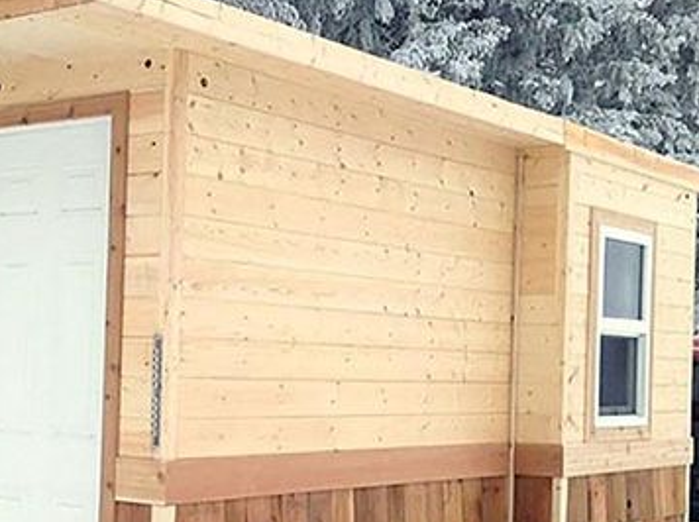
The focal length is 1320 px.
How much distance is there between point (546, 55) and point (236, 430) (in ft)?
40.2

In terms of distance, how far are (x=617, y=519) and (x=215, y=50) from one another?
332cm

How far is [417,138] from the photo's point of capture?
17.6 ft

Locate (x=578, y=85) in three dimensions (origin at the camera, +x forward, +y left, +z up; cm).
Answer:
(1632, -271, 208)

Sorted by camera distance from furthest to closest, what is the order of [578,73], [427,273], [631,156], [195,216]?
[578,73]
[631,156]
[427,273]
[195,216]

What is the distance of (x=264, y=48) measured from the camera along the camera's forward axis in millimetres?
4198

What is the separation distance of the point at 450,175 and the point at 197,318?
1.71 m

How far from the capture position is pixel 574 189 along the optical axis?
5.99m

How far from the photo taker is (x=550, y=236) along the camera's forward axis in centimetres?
594

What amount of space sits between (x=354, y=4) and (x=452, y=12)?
177 centimetres

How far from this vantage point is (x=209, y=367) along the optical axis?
14.0 ft

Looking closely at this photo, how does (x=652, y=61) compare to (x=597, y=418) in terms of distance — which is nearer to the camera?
(x=597, y=418)

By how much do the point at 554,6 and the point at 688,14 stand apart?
277 cm

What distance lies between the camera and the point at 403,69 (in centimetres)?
491

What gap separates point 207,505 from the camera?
423 centimetres

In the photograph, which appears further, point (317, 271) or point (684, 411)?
point (684, 411)

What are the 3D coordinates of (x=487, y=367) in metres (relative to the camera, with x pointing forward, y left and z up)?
(5.81, -0.60, -0.47)

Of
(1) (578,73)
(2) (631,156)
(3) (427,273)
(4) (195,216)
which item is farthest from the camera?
(1) (578,73)

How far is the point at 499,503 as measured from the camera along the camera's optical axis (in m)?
5.85

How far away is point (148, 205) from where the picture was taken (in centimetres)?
421

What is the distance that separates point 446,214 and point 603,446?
1.49 metres

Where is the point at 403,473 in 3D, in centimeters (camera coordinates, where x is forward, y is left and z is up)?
(521, -21, -84)

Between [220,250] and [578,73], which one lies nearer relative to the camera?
[220,250]
